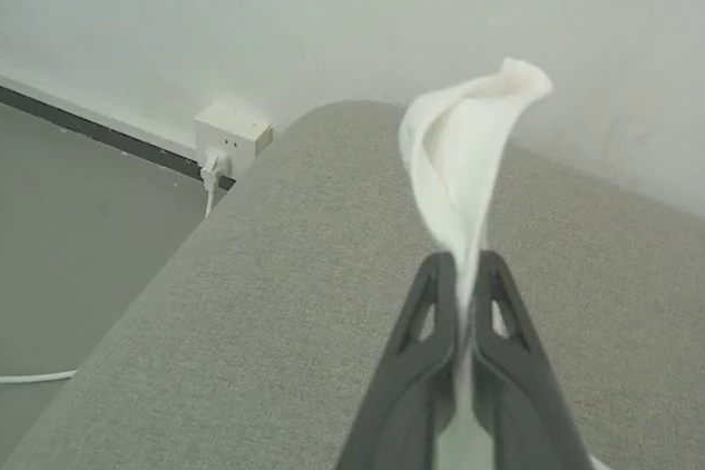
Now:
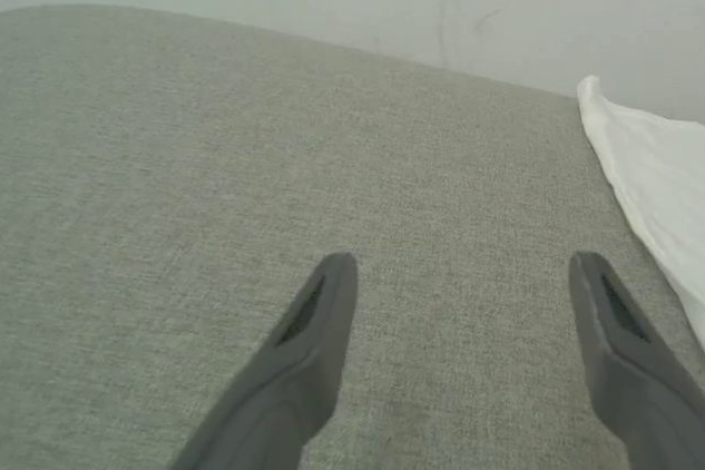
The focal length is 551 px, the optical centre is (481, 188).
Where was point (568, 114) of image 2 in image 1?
out of view
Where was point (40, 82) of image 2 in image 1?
[406, 203]
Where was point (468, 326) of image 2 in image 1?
[664, 417]
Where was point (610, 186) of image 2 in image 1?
out of view
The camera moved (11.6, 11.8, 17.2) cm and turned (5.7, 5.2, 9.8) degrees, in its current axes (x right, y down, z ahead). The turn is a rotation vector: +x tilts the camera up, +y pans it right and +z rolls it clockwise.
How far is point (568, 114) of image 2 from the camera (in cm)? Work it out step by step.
Same point in image 1: out of view, so can't triangulate
Estimated depth ≈ 30.3 cm
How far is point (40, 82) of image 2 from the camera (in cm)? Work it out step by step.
Same point in image 1: (406, 203)
Lens distortion: too large to triangulate
Estimated depth ≈ 25.4 cm
